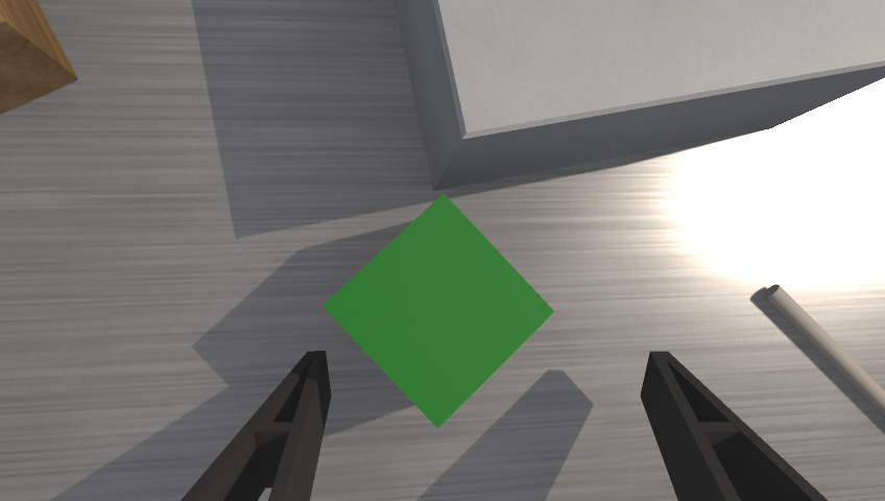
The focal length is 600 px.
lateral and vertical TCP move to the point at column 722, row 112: 5 cm right, 5 cm up
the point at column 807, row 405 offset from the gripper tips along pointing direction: 1 cm
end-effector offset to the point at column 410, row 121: 2 cm left, 4 cm up, 4 cm forward
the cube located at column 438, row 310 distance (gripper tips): 3 cm
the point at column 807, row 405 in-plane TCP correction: 8 cm right, 2 cm down
